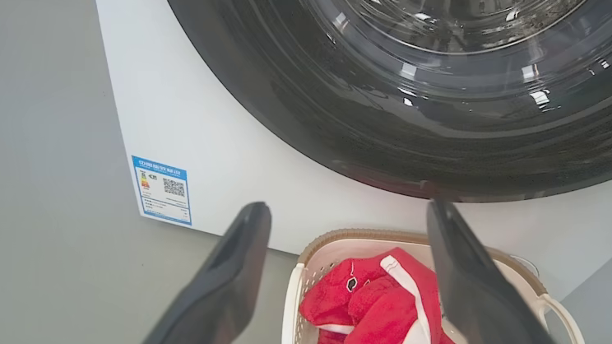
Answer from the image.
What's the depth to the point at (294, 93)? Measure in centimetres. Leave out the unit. 35.6
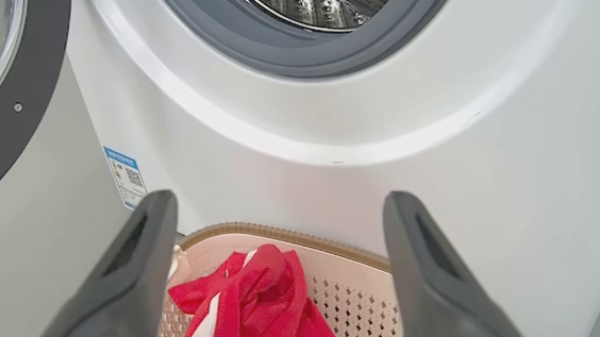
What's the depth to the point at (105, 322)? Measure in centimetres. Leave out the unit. 7.6
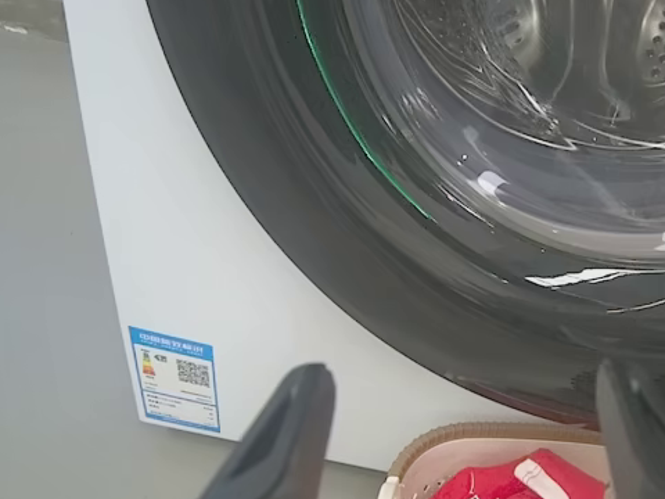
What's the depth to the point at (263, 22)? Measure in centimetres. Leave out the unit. 38.1
